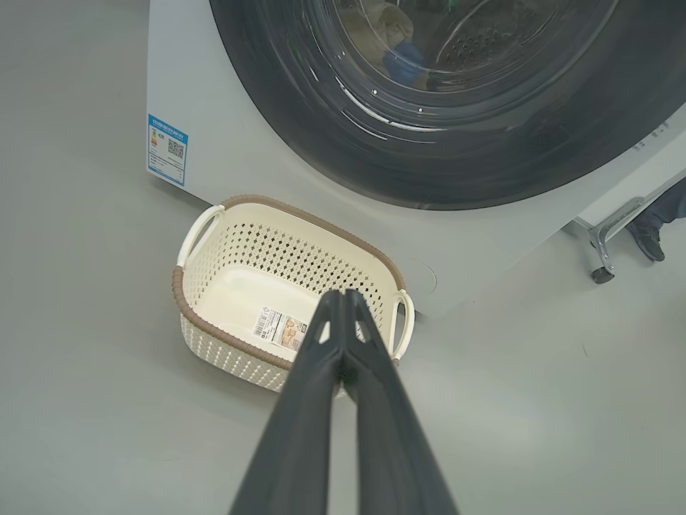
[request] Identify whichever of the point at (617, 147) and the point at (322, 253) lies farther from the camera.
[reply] the point at (322, 253)
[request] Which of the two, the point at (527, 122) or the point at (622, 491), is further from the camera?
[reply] the point at (622, 491)
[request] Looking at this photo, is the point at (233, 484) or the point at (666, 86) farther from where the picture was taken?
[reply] the point at (233, 484)
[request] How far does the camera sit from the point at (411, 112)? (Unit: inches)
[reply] 16.9 in
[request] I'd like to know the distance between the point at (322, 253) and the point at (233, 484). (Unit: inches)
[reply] 13.0 in
